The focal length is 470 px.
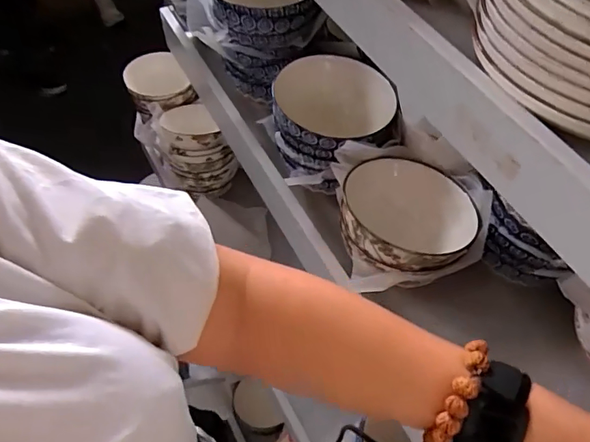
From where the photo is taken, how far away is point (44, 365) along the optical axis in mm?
201

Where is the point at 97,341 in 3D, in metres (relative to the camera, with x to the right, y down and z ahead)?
(-0.091, 0.056, 0.225)

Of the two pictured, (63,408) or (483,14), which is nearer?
(63,408)

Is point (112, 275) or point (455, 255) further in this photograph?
point (455, 255)

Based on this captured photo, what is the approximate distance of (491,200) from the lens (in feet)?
1.674

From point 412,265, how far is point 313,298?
213 mm

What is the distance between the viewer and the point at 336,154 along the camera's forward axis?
55.5cm

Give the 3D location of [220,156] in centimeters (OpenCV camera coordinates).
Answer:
(-16.0, -13.9, 102.9)

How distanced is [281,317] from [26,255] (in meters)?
0.153

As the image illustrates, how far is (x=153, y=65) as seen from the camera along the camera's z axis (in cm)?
113.4

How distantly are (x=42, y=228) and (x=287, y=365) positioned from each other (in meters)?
0.170

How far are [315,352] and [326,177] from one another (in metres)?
0.323

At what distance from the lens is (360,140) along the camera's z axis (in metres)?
0.548

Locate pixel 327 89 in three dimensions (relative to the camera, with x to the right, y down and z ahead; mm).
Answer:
(44, -176, 629)

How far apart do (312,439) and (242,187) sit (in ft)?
1.910

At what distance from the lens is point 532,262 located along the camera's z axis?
508 mm

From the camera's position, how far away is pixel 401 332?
0.315 metres

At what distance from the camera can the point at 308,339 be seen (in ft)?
1.029

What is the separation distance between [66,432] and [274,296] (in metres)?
0.150

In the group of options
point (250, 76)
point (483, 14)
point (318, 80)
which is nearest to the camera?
point (483, 14)

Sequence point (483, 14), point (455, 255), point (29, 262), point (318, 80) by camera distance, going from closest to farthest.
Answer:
point (29, 262), point (483, 14), point (455, 255), point (318, 80)

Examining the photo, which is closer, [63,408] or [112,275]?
[63,408]

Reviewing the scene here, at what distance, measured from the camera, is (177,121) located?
3.675 ft
